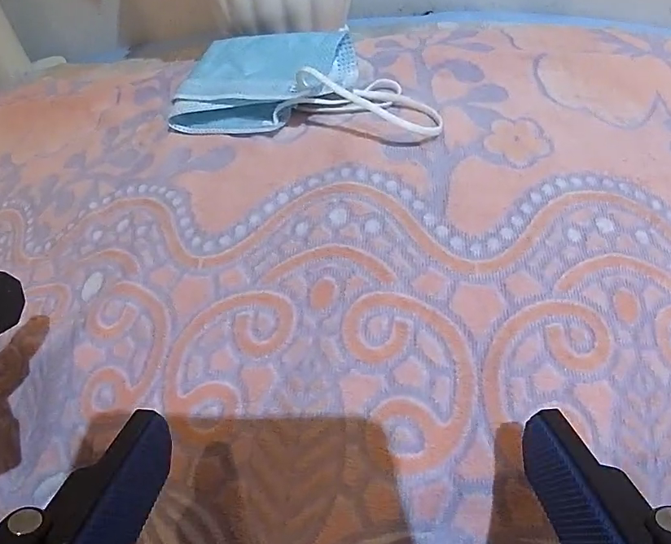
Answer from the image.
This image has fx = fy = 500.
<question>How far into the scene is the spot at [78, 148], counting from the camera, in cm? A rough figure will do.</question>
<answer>27</answer>
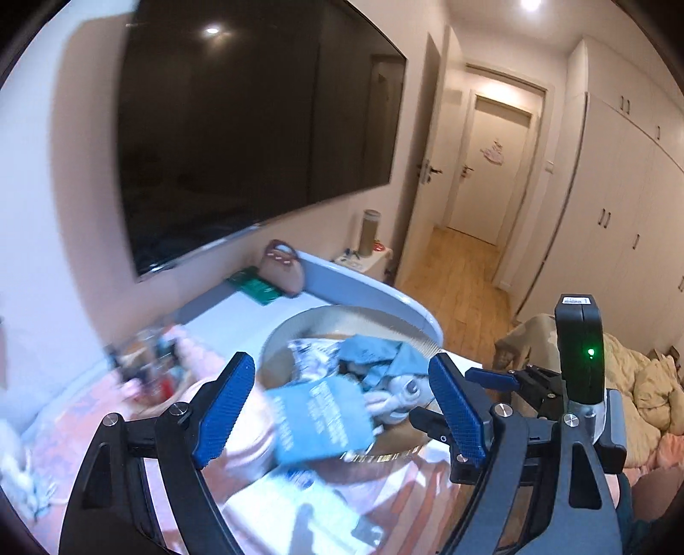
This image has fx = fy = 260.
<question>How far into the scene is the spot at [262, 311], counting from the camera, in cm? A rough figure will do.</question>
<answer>52</answer>
